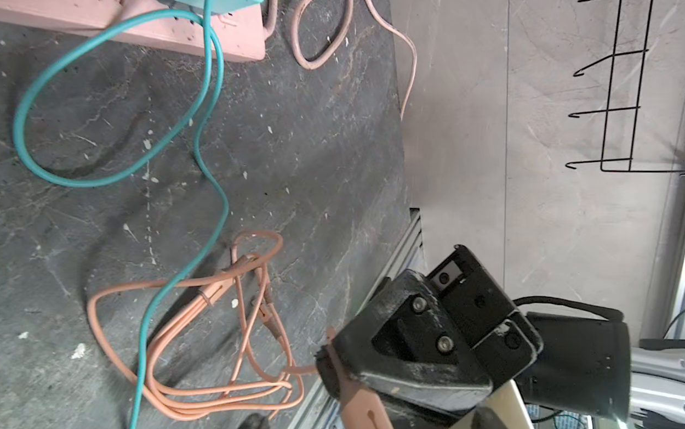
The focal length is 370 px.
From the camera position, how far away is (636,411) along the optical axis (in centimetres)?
28.3

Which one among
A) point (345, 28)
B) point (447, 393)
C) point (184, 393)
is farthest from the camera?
point (345, 28)

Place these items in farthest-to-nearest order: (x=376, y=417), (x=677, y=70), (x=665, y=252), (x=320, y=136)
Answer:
(x=665, y=252) → (x=677, y=70) → (x=320, y=136) → (x=376, y=417)

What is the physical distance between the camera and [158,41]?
21.6cm

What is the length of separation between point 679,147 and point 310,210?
0.58 metres

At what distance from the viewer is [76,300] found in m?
0.20

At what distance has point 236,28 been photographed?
10.24 inches

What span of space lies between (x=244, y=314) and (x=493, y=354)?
21.7 centimetres

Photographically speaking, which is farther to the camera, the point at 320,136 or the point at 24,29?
the point at 320,136

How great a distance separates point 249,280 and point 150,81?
156mm

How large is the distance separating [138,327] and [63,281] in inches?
2.01

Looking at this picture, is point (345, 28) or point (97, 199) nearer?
point (97, 199)

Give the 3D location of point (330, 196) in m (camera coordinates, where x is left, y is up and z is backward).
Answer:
(0.013, 0.019, -0.437)

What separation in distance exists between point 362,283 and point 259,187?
257mm

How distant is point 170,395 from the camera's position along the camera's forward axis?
251mm

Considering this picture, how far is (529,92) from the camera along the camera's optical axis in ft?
1.99

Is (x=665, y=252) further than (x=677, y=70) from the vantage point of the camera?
Yes

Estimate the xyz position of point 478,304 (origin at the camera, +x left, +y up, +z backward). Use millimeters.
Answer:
(-65, -40, -169)

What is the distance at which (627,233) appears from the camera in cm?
61.6

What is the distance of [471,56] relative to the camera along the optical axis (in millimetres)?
630

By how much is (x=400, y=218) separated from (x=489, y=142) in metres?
0.21

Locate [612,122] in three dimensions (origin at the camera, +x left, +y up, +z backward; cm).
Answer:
(-43.7, 13.9, -56.8)

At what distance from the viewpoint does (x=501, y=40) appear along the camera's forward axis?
601 mm
